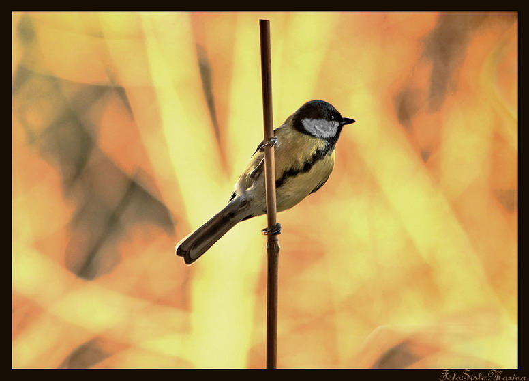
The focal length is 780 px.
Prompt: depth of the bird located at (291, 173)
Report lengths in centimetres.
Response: 49.0

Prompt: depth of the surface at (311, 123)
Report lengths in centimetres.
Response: 51.3

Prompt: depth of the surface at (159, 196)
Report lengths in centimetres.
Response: 64.0

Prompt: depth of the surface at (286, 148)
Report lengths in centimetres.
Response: 49.7

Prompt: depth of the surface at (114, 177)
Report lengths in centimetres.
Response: 64.4

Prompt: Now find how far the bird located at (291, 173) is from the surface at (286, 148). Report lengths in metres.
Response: 0.018

